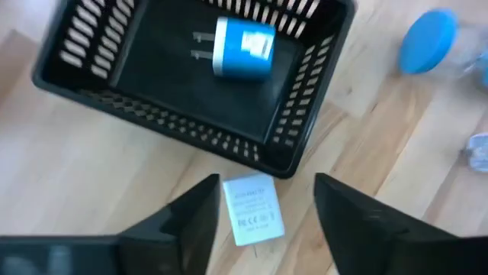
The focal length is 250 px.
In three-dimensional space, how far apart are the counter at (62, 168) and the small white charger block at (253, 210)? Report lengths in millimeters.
About 149 mm.
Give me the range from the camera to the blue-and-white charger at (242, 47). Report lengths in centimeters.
The blue-and-white charger at (242, 47) sits about 15.6 cm away.
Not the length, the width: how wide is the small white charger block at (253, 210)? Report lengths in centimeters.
It measures about 3.6 cm.
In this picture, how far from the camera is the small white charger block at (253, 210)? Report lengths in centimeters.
Close to 17.1 cm.
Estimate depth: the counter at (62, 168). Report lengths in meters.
Depth: 0.187 m.
